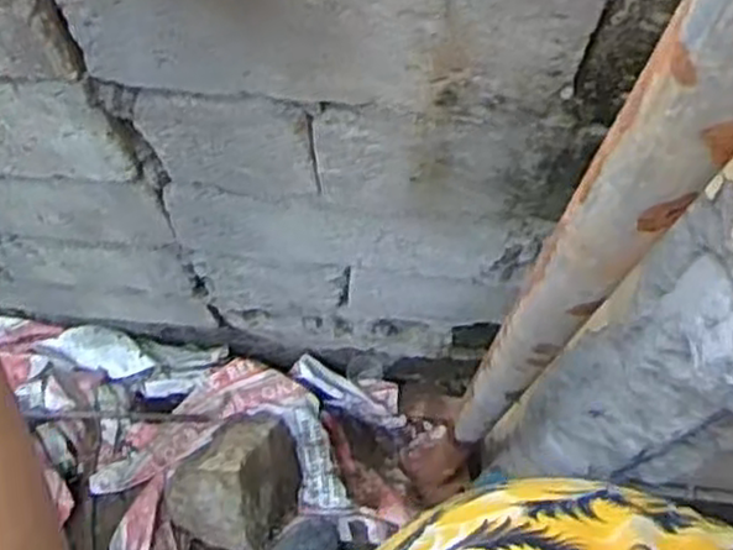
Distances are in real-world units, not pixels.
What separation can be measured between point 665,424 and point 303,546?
803mm

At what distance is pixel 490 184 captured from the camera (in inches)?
33.77

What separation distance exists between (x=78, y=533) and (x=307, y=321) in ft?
1.79

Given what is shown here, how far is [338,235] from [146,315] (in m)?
0.55

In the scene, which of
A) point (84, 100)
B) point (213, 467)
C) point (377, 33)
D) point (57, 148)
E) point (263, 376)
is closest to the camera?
point (377, 33)

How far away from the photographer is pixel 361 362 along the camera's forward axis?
1614mm

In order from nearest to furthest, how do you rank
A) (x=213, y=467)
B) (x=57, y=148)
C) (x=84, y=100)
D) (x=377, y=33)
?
(x=377, y=33)
(x=84, y=100)
(x=57, y=148)
(x=213, y=467)

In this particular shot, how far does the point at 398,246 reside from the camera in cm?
106.7

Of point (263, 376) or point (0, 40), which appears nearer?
point (0, 40)

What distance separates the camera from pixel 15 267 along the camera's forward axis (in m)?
1.28

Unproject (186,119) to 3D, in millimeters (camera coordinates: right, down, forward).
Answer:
(-166, -143, 803)

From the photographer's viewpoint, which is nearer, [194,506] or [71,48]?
[71,48]

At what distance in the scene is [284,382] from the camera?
1.63m

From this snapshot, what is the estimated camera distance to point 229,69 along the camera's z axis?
2.339 ft

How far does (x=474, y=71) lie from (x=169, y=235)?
0.55m

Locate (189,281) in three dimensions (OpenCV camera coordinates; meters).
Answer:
(-0.258, 0.009, 1.283)

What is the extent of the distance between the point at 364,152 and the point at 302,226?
0.23m

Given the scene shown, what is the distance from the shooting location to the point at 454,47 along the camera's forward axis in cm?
65.7

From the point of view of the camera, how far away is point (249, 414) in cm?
162.2

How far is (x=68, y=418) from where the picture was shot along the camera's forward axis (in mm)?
1611

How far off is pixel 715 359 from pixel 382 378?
1.02 metres

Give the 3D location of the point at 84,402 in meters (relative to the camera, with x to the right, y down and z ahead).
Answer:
(-0.514, 0.232, 1.611)

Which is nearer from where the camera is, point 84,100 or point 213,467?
point 84,100
